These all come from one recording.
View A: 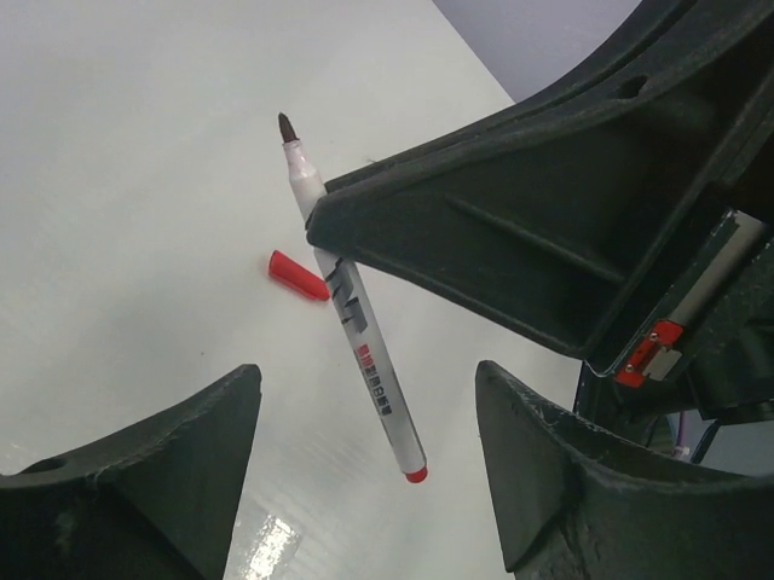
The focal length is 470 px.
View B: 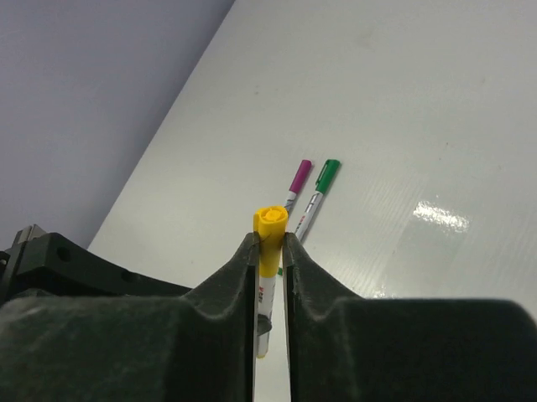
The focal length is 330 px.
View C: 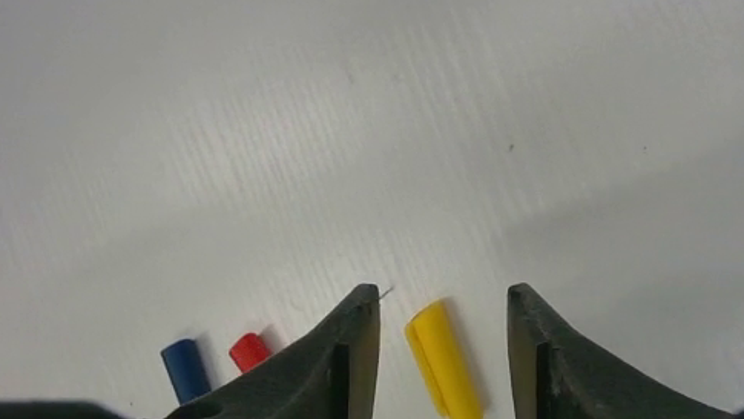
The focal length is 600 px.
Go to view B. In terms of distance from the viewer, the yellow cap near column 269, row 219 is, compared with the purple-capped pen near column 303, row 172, closer.
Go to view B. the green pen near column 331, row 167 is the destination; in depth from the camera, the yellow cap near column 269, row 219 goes farther
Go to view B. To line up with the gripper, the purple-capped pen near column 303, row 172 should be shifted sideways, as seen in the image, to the left.
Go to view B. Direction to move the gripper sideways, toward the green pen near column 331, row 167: right.
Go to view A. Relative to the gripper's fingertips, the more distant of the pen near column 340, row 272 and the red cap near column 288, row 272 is the red cap.
